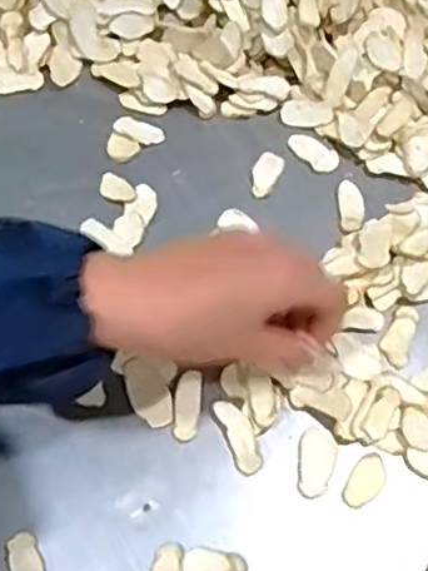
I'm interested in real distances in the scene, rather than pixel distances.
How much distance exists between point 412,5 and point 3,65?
1.020 feet

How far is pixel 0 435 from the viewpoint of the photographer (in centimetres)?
44.2

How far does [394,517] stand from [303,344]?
116mm

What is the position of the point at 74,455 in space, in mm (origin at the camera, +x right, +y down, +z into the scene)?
(-81, 98, 438)

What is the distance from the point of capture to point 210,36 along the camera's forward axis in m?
0.548

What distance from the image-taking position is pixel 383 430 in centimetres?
44.1

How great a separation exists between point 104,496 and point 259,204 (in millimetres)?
218

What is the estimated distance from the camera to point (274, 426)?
0.445m

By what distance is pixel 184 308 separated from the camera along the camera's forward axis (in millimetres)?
361

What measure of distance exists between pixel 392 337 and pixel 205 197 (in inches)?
6.18

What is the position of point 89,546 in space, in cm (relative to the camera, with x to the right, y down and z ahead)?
(-6.8, 14.3, 41.6)

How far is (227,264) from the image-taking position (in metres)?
0.368

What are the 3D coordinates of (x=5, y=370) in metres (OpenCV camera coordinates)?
(-0.094, 0.038, 0.341)

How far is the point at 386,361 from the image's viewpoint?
1.531 ft

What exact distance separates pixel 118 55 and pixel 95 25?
0.027 m

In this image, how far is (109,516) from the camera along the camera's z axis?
0.423 m

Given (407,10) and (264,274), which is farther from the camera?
(407,10)

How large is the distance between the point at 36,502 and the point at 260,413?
0.445ft

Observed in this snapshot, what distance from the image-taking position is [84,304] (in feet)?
1.122
